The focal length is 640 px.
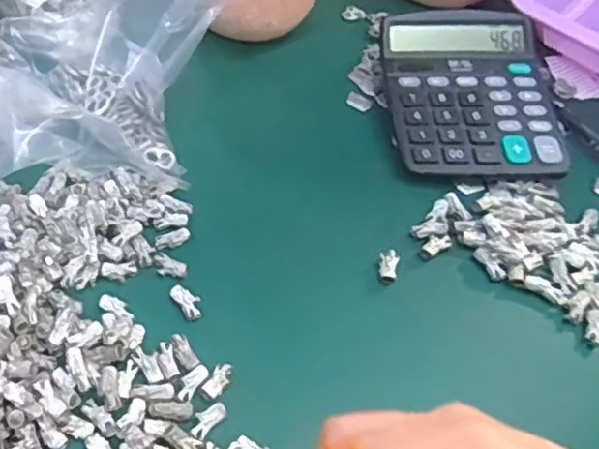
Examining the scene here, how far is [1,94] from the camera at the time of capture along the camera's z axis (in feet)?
1.366

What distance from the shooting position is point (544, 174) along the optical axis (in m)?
0.509

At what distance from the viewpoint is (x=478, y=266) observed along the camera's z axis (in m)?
0.456

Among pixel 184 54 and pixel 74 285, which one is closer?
pixel 74 285

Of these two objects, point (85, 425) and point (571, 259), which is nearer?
point (85, 425)

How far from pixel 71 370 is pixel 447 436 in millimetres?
197

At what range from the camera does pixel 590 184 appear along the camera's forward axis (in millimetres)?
532

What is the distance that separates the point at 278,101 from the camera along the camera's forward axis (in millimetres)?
535

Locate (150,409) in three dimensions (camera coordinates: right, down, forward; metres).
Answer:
(-0.080, 0.097, 0.336)

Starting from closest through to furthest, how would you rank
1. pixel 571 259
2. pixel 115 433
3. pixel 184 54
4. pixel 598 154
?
pixel 115 433 → pixel 184 54 → pixel 571 259 → pixel 598 154

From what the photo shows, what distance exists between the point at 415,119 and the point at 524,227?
0.345ft

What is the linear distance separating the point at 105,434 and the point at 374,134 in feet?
1.030

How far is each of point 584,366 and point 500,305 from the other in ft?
0.175

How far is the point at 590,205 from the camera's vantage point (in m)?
0.514

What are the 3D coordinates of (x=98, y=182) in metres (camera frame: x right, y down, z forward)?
(-0.135, -0.028, 0.412)

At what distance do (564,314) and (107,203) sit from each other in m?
0.290

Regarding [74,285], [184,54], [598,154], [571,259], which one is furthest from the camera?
[598,154]

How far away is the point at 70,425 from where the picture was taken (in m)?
0.320

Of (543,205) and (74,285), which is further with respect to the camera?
(543,205)

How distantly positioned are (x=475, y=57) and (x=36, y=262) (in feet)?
1.252

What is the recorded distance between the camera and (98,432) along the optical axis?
320 millimetres

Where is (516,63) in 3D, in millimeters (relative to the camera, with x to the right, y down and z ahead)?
(162, -128, 549)

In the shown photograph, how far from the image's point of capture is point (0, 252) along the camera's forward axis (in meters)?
0.341
